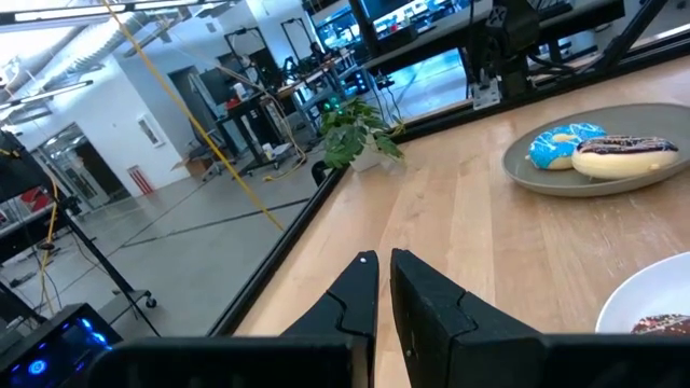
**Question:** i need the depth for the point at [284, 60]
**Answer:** 4.60 m

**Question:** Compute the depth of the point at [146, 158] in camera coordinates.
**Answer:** 5.22 m

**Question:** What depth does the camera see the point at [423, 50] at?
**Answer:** 1.19 m

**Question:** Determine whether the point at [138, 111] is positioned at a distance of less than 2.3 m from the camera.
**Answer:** no

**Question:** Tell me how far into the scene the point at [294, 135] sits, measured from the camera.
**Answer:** 4.70 m

